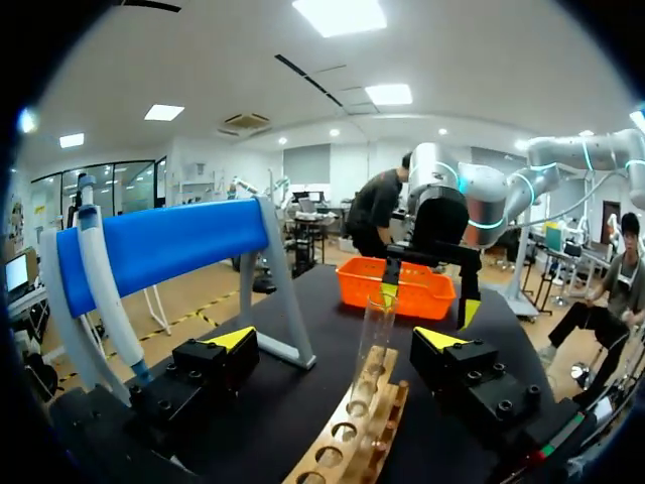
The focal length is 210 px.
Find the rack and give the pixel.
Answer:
[354,441]

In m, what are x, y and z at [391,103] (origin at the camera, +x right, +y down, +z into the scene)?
(0.943, -2.400, 2.747)

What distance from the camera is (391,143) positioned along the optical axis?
4660 mm

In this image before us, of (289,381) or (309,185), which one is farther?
(309,185)

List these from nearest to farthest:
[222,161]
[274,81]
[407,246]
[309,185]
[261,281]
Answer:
[407,246] → [261,281] → [274,81] → [222,161] → [309,185]

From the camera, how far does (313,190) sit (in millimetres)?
5849

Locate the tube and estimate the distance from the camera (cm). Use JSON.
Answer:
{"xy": [374, 335], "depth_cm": 13.6}

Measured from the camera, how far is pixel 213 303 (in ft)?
6.36

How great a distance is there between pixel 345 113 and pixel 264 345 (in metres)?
4.05

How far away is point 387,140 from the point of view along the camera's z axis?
4.68 metres

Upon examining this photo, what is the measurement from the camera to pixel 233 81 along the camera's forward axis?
1856mm

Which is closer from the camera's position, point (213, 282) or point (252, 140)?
point (213, 282)

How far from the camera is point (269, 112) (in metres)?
3.10

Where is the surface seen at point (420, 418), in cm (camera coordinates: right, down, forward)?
(11.9, 22.7, 20.7)

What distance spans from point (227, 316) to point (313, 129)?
4.05 metres

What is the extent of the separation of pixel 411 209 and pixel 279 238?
21.1cm

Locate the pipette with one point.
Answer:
(105, 292)

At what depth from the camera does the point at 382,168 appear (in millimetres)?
4918

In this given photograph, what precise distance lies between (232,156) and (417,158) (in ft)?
17.71

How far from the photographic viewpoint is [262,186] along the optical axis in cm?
559.0
